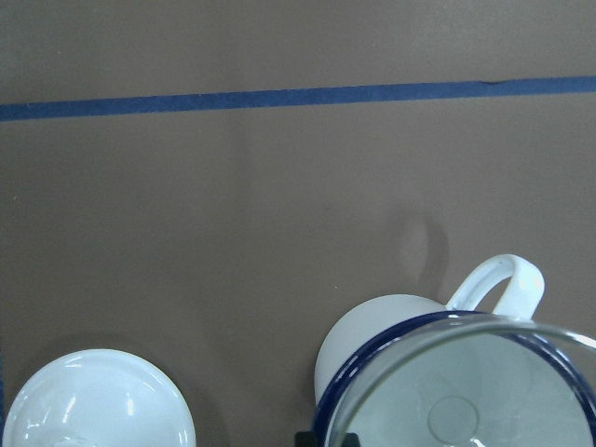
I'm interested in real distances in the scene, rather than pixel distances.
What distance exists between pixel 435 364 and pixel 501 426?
4.2cm

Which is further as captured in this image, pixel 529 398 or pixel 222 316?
pixel 222 316

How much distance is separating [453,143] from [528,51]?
70 millimetres

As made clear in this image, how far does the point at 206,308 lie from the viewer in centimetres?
25.2

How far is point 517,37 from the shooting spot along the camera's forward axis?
25.4 centimetres

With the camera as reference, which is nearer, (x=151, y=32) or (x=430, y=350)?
(x=430, y=350)

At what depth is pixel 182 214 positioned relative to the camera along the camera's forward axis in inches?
9.96

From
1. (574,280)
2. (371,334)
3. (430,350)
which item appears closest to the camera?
(430,350)

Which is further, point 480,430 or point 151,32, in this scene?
point 151,32

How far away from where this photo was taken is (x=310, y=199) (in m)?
0.253

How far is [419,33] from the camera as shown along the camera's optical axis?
0.833 ft

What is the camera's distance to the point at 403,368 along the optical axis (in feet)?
0.621

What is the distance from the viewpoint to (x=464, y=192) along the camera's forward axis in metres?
0.252

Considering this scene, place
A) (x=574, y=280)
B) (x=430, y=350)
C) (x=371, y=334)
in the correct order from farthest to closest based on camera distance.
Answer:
(x=574, y=280), (x=371, y=334), (x=430, y=350)

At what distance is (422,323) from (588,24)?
0.212 m

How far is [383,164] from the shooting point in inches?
9.95

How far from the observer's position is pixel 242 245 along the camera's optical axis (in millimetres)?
252

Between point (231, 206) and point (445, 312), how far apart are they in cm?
13.2

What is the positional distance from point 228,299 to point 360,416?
0.101 metres

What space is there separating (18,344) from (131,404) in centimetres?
8.0

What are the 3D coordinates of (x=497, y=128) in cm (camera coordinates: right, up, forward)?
(11.6, 5.7, 25.3)

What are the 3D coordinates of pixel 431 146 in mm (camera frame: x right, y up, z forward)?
(78, 46, 253)

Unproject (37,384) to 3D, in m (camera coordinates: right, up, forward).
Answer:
(-0.144, -0.087, 0.238)
